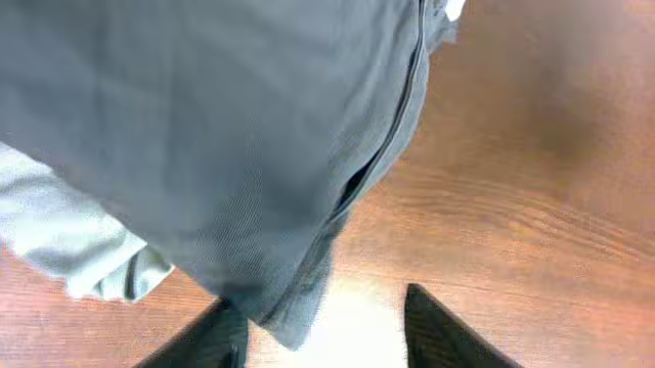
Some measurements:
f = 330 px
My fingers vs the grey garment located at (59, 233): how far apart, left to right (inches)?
Left by 5.7 inches
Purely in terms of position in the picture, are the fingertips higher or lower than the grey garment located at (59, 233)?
Lower
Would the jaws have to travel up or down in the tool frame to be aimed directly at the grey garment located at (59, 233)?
Down
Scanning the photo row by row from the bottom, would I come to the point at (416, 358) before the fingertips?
Yes
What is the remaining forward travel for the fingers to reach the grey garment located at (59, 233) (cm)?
7.7 centimetres
